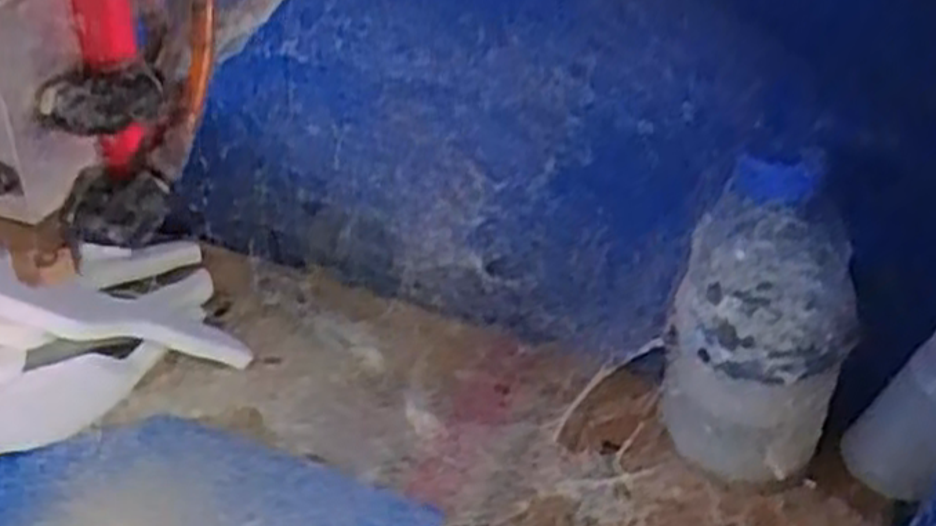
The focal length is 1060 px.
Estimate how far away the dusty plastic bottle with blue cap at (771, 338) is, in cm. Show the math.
Endpoints: (812, 155), (713, 474)
Real size ≈ 17.0 cm
Size in pixels = √((812 − 713)² + (474 − 155)²) = 334 px
Distance from the camera = focal length × real size ÷ size in pixels = 1060 × 17.0 ÷ 334 = 54.0 cm
